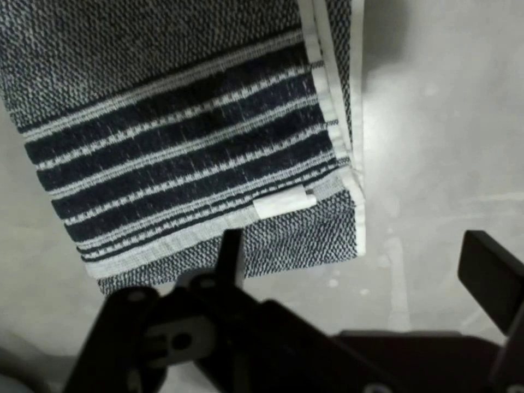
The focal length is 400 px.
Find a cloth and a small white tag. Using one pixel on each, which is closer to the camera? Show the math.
Cloth: pixel (159, 71), depth: about 23.5 cm
Small white tag: pixel (283, 202), depth: about 26.0 cm
Depths: 23.5 < 26.0
Closer to the camera: cloth
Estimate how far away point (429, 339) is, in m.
0.10
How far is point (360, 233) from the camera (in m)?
0.27
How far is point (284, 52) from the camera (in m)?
0.23
